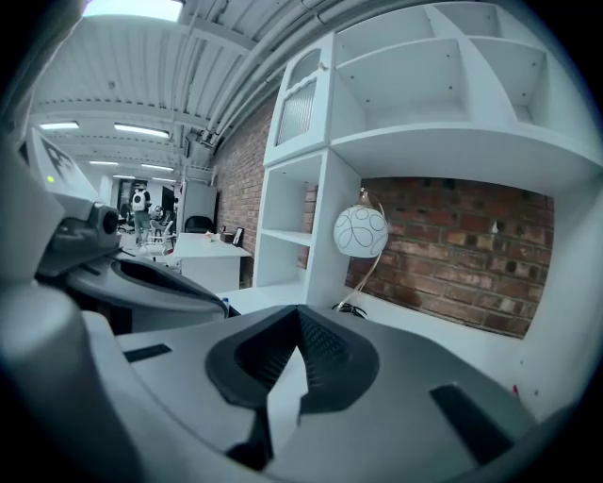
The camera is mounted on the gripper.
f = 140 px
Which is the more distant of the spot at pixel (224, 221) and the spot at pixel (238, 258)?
the spot at pixel (224, 221)
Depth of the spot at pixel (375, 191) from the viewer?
0.519 metres
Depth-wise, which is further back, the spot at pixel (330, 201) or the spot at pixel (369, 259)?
the spot at pixel (369, 259)
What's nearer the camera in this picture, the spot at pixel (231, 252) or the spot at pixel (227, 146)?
the spot at pixel (231, 252)
